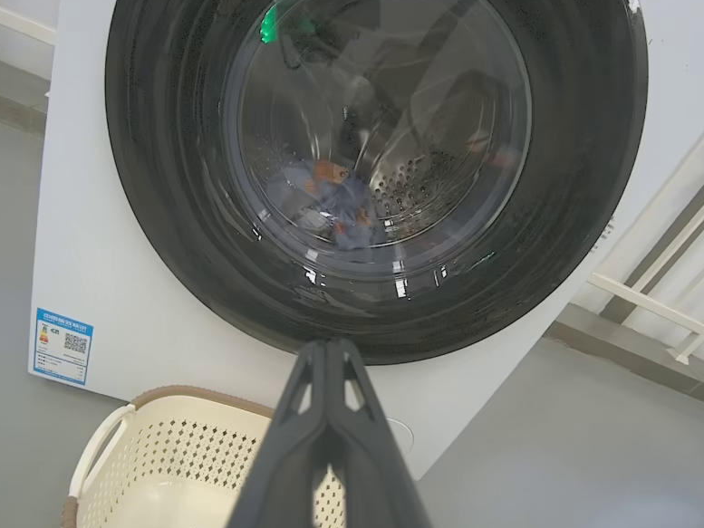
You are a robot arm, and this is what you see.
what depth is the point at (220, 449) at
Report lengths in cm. 49.6 cm
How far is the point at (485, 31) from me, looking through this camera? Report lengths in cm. 37.5 cm
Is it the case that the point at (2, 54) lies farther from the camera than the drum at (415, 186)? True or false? true
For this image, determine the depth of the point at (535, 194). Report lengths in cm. 42.1 cm
